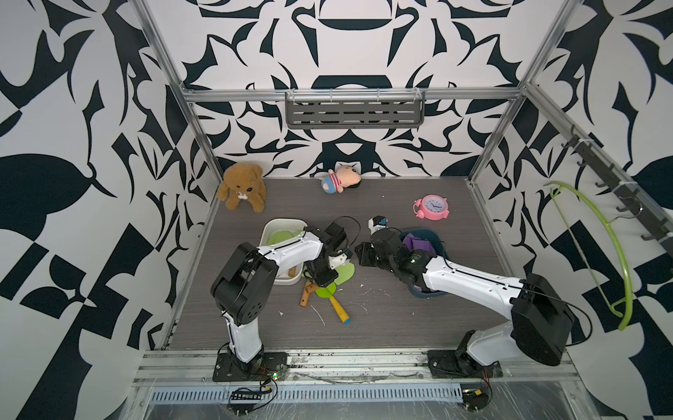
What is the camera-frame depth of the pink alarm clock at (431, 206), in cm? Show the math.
Actual size ≈ 11.3 cm
Edge pixels: (431, 193), (431, 220)
Size in the image = 220 - 193 = 27 px
Focal length ≈ 270 px
Distance from the camera = focal length · actual size / size in the image = 270 · 11.3 / 27 = 113.0 cm
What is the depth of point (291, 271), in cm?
54.4
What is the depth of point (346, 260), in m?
0.857
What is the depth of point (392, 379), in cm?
73.9
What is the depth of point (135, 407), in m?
0.697
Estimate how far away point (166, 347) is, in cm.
80.6
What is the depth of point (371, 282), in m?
0.914
